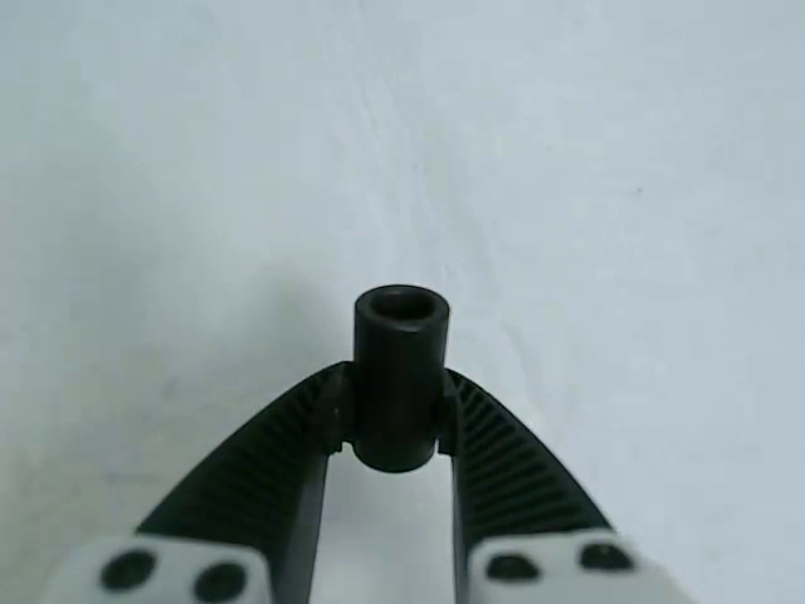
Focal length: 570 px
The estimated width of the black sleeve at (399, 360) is 2 centimeters.
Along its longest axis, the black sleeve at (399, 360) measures 4 centimeters.
